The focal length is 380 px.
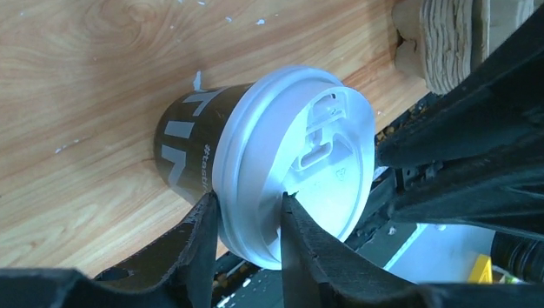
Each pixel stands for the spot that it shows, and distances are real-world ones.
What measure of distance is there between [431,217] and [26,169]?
17.9cm

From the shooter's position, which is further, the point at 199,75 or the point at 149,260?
the point at 199,75

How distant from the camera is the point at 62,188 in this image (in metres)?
0.186

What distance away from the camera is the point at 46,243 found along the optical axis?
185mm

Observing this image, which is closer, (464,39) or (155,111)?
(155,111)

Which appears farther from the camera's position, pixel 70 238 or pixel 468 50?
pixel 468 50

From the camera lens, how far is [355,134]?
165 mm

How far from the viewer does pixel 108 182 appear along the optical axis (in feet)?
0.663

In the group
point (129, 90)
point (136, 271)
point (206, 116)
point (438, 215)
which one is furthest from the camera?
point (129, 90)

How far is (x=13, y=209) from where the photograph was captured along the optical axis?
0.173 meters

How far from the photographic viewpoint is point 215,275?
11.14 inches

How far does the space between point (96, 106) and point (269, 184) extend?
4.43 inches

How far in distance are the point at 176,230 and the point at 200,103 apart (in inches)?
3.78

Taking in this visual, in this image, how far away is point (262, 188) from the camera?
0.134 metres

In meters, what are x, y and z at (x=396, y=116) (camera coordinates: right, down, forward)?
(0.126, -0.038, 0.389)

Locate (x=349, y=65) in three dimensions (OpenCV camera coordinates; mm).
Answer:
(66, -75, 325)

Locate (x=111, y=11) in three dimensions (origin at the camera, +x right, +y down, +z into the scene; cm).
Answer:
(-8.2, -7.3, 18.9)

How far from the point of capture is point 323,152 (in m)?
0.157

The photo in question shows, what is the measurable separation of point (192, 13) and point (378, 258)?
1.031 ft

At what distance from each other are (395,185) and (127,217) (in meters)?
0.293

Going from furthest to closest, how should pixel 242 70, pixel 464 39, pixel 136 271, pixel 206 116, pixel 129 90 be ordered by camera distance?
pixel 464 39 > pixel 242 70 > pixel 129 90 > pixel 206 116 > pixel 136 271

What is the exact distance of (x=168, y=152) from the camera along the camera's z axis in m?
0.197

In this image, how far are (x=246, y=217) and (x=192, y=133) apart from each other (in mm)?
58
